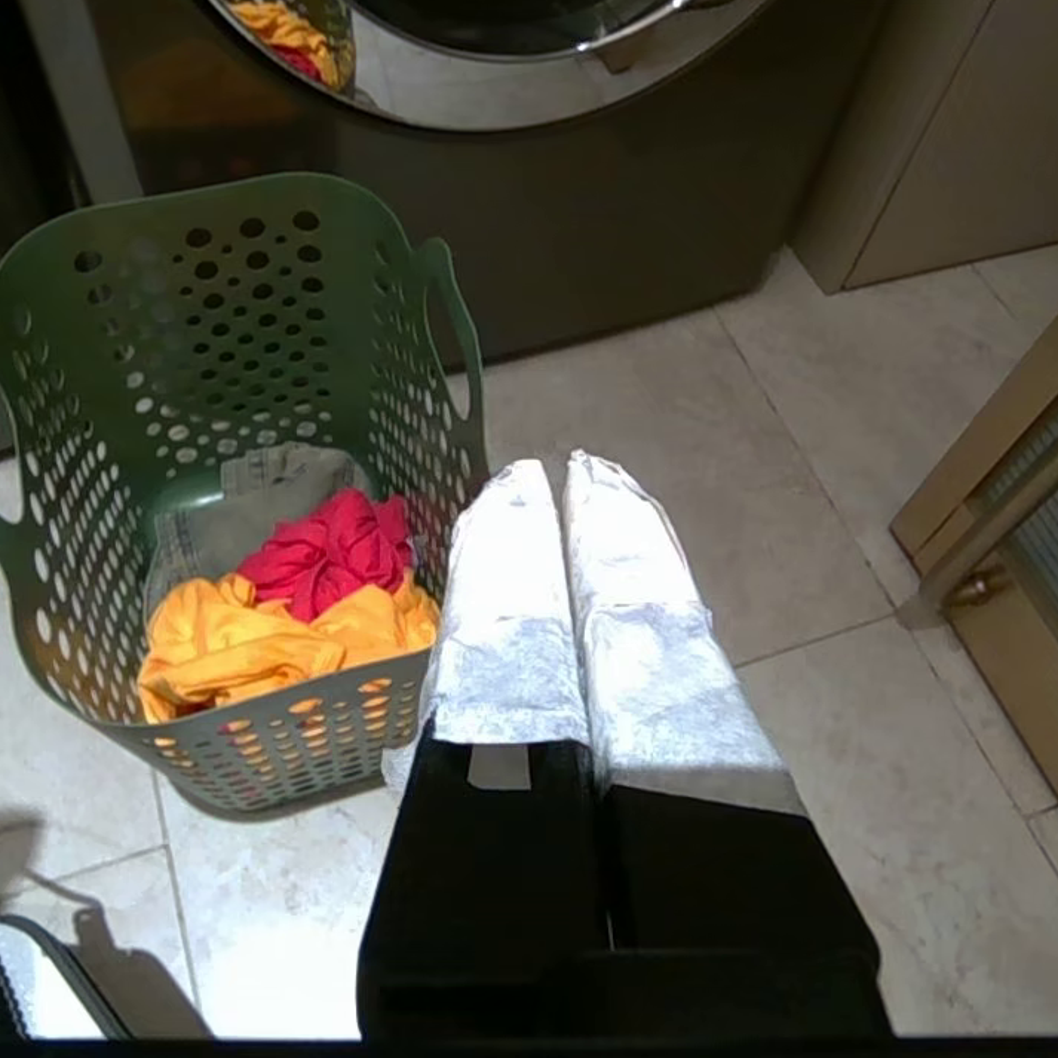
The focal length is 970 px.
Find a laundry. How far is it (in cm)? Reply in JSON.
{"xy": [227, 640], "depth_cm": 67.6}
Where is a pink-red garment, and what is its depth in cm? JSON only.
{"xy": [339, 551], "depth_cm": 74.6}
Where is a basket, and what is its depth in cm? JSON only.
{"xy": [208, 313], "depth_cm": 78.0}
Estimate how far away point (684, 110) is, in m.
0.822
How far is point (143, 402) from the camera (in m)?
0.824
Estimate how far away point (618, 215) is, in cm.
89.8
